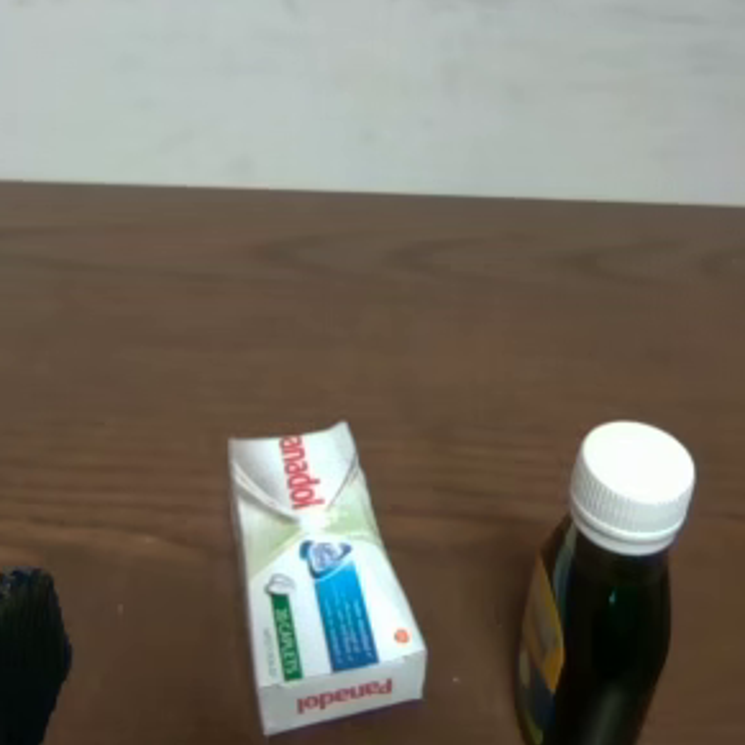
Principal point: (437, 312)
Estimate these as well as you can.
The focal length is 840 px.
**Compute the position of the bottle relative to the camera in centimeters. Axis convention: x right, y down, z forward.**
(4.1, 8.5, 21.9)

